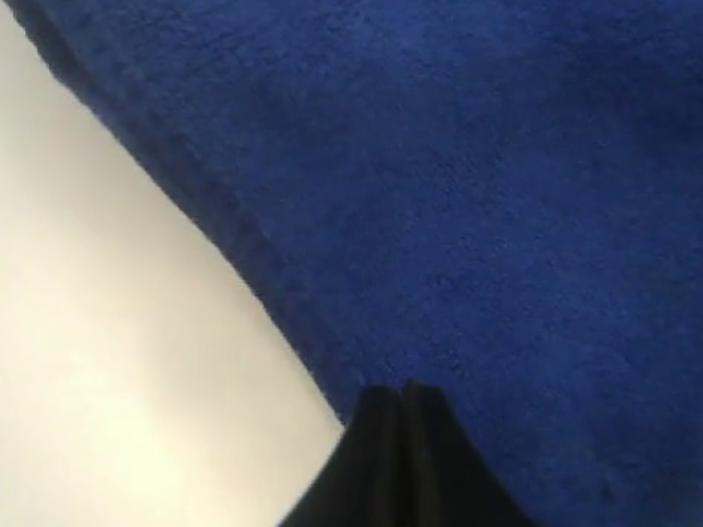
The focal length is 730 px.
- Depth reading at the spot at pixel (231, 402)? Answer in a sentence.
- In this image, the depth of the spot at pixel (231, 402) is roughly 14.6 centimeters.
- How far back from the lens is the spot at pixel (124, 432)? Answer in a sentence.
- The spot at pixel (124, 432) is at a depth of 14.7 centimeters.
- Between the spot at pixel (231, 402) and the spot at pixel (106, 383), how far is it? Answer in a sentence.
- Taking depth into account, the spot at pixel (106, 383) and the spot at pixel (231, 402) are 2.4 centimeters apart.
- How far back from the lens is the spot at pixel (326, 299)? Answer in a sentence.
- The estimated depth of the spot at pixel (326, 299) from the camera is 13.5 centimeters.
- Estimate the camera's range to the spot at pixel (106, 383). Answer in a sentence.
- The range from the camera to the spot at pixel (106, 383) is 14.7 centimeters.
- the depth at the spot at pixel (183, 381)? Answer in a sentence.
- The range from the camera to the spot at pixel (183, 381) is 14.6 centimeters.
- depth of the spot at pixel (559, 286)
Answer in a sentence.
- The estimated depth of the spot at pixel (559, 286) from the camera is 13.8 centimeters.
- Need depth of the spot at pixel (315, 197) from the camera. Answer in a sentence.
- Measured from the camera, the spot at pixel (315, 197) is 13.5 centimeters away.
